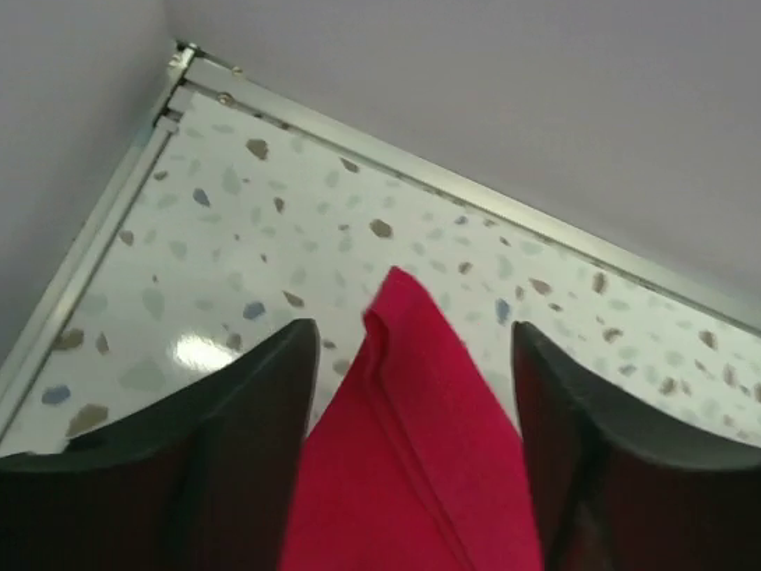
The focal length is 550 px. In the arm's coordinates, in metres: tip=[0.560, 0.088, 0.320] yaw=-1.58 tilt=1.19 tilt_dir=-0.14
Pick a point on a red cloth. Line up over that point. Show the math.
Red cloth: at (412, 483)
Spot straight below the gripper: (315, 389)
Gap right in the image: about 0.070 m
Gap up in the image: about -0.064 m
Image right, in the arm's axes = (cos(yaw), sin(yaw)) = (cos(-1.58), sin(-1.58)) = (-0.009, -1.000)
Image up, in the arm's axes = (-sin(yaw), cos(yaw)) = (1.000, -0.009)
Move = gap right * image right + gap up * image up = 0.070 * (-0.009, -1.000) + (-0.064) * (1.000, -0.009) = (-0.065, -0.069) m
Target = tip + move = (0.560, 0.088) + (-0.065, -0.069) = (0.495, 0.019) m
Distance to move = sqrt((-0.065)^2 + (-0.069)^2) = 0.095 m
Already lined up (within 0.02 m)? 0.095 >= 0.02, so no
